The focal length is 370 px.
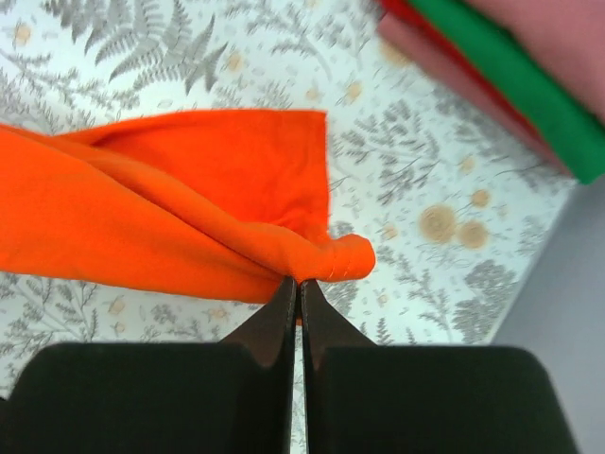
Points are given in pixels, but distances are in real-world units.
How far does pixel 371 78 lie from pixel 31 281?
361mm

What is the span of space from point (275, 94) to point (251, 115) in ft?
0.10

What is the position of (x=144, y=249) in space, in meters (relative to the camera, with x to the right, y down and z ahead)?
(-0.073, 0.008, 0.169)

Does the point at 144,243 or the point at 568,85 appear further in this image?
the point at 568,85

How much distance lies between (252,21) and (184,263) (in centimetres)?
27.6

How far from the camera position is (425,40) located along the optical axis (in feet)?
1.13

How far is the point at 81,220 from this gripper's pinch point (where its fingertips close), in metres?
0.11

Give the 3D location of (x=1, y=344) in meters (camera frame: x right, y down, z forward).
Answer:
(-0.257, 0.097, 0.313)

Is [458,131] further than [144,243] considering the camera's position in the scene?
Yes

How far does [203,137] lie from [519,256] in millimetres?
343

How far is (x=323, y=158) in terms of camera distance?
1.157 ft

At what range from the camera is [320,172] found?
1.155 ft

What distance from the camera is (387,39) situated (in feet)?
1.19

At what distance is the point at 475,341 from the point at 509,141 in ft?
0.70

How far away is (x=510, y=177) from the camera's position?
0.39 meters

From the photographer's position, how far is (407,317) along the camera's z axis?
1.217 feet

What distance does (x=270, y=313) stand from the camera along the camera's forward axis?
98mm

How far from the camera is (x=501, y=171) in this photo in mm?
386

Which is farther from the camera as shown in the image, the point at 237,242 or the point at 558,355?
the point at 558,355

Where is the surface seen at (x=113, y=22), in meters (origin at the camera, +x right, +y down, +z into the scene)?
(-0.168, -0.185, 0.326)

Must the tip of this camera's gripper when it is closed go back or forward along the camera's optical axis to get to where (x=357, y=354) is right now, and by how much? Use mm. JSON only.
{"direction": "back", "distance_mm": 116}

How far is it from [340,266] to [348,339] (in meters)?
0.07

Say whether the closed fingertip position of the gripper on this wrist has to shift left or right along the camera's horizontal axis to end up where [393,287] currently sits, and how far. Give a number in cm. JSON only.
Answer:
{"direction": "right", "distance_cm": 9.2}

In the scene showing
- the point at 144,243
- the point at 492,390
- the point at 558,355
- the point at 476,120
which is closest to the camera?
the point at 492,390

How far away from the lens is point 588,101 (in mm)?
288

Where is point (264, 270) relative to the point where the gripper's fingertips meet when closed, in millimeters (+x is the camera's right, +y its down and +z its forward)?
(-15, -3, 8)

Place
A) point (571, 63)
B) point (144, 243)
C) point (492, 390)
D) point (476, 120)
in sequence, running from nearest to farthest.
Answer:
1. point (492, 390)
2. point (144, 243)
3. point (571, 63)
4. point (476, 120)
